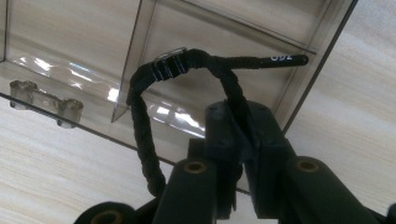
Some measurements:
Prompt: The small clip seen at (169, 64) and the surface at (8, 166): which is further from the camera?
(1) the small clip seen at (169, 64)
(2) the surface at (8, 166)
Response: 2

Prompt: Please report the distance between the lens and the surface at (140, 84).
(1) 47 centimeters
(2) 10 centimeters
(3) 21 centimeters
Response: 2

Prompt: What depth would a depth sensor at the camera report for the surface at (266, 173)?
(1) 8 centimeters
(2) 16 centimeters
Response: 1

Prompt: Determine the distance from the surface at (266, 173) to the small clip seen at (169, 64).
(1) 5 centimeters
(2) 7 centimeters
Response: 1

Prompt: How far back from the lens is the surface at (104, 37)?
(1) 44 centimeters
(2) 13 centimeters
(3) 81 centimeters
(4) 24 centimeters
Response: 2

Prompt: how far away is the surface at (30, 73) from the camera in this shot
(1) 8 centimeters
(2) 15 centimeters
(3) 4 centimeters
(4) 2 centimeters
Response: 2

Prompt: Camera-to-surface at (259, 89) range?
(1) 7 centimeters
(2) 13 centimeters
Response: 2

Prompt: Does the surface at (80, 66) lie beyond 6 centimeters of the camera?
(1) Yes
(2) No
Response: 1

